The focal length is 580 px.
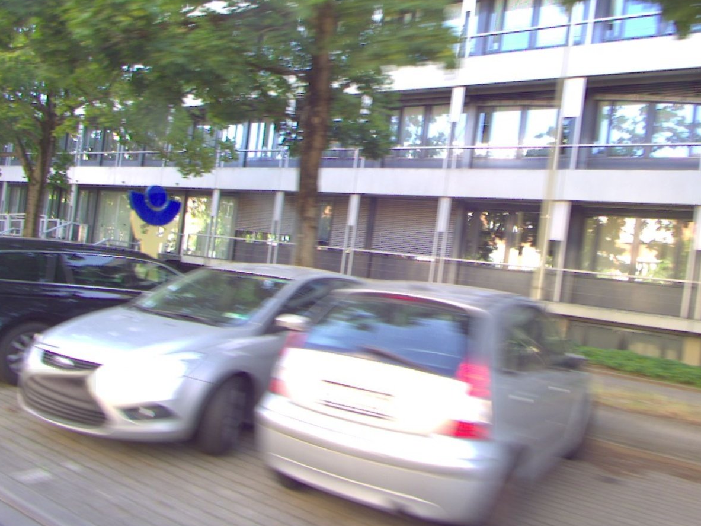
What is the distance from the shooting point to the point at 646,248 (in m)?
16.6

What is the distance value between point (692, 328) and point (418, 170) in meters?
9.79

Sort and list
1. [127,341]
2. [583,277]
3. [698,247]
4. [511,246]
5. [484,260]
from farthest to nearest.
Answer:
[484,260] → [511,246] → [583,277] → [698,247] → [127,341]

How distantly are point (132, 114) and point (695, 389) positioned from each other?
1423 cm

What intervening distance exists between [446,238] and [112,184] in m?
19.0

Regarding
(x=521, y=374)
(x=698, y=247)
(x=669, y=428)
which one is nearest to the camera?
(x=521, y=374)

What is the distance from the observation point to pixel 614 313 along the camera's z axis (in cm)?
1540

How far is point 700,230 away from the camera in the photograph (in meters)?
14.4

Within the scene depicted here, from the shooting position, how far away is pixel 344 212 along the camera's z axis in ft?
76.2

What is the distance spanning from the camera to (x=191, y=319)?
5134mm

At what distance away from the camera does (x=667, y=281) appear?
14.8m

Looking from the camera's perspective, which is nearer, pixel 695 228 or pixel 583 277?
pixel 695 228

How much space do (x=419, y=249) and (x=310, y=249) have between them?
9.83 m

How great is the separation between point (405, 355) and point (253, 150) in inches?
959

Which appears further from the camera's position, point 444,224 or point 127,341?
point 444,224

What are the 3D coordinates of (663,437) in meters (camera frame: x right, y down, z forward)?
(3.45, 1.85, 6.03)

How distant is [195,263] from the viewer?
1039 inches

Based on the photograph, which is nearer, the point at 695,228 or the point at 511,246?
the point at 695,228

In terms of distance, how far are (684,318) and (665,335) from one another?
1372 millimetres

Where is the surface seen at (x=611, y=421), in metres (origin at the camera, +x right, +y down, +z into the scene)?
(3.16, 1.84, 6.70)

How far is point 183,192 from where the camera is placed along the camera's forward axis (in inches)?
1150

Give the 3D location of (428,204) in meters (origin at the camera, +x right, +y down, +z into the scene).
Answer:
(2.84, -2.02, 20.89)

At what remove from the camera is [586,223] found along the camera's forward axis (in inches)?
697
